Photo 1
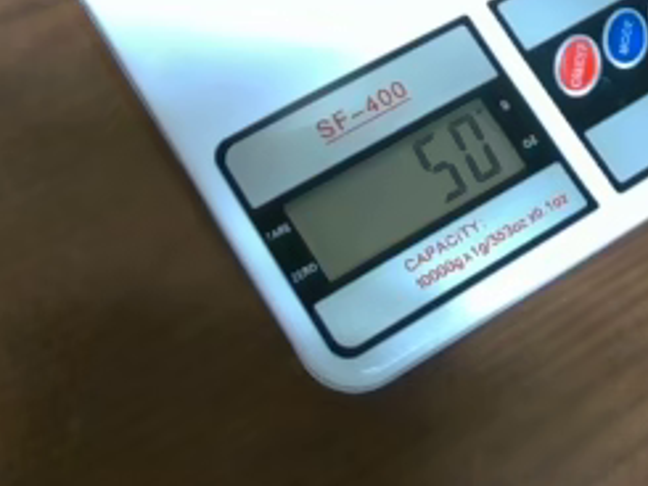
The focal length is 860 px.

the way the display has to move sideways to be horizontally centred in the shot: left.
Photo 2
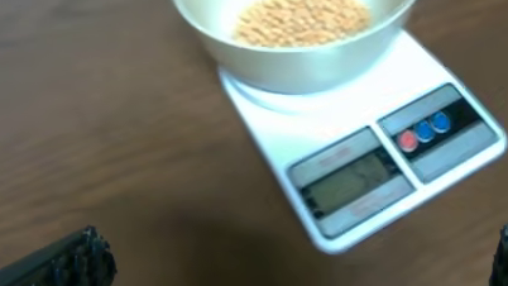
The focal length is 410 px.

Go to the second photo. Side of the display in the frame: right.
